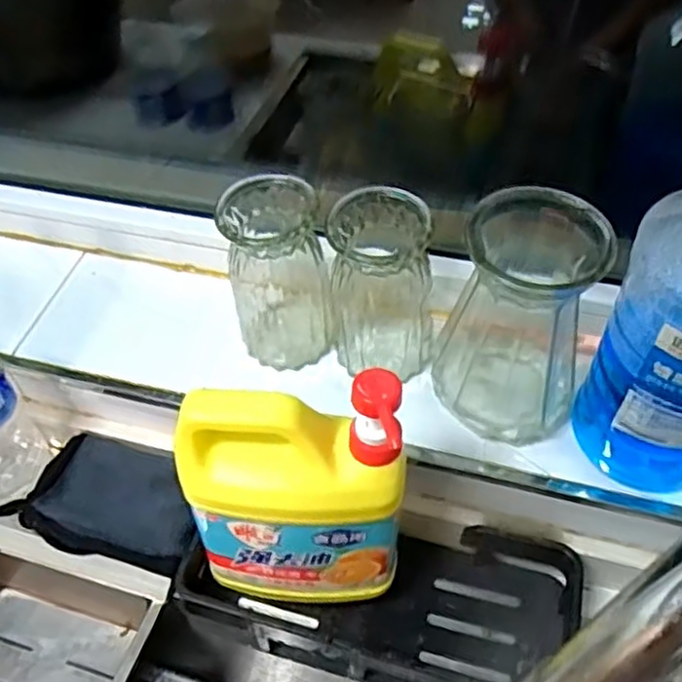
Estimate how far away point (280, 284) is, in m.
0.513
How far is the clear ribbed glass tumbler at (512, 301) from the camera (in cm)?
48.8
